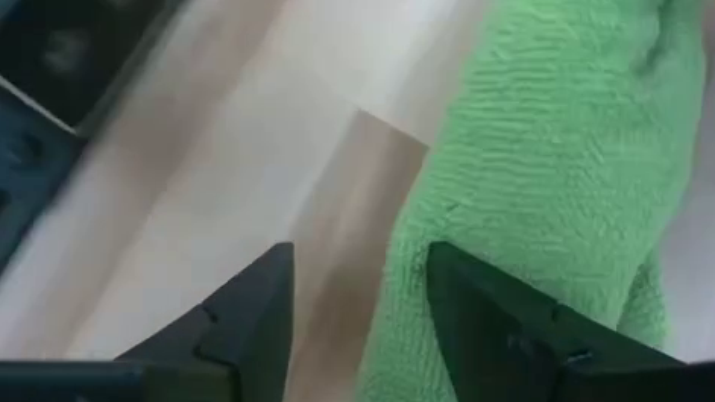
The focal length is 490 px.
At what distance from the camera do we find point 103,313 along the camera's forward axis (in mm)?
127

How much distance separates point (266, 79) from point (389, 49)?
0.040 m

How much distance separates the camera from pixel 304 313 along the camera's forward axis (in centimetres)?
13.7

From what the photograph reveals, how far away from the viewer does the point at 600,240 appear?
114 mm

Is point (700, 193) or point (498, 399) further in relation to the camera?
point (700, 193)

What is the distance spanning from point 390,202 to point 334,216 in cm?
1.7

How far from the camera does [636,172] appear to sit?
11.6 centimetres

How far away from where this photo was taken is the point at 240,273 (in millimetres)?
86

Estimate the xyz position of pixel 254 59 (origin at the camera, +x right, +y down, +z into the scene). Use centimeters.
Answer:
(-3.1, -4.3, 14.4)

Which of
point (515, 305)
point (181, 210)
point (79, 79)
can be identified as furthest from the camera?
point (181, 210)

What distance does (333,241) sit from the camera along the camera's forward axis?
142mm

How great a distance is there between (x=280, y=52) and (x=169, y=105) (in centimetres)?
3.7

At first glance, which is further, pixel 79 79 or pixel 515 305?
pixel 79 79

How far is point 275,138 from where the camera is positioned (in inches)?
5.62

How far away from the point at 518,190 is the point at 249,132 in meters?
0.075

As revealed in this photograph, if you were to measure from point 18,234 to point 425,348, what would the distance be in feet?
0.357

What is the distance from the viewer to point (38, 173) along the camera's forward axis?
0.124 metres

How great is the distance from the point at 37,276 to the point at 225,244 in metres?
0.050

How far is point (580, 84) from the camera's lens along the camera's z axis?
4.49 inches

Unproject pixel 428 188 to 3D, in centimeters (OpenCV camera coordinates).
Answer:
(1.6, -0.3, 11.6)

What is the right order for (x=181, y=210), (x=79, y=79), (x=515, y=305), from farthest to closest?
(x=181, y=210), (x=79, y=79), (x=515, y=305)

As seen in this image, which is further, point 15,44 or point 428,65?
point 428,65

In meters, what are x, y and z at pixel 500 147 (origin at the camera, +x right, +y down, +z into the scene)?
(0.032, -0.012, 0.114)
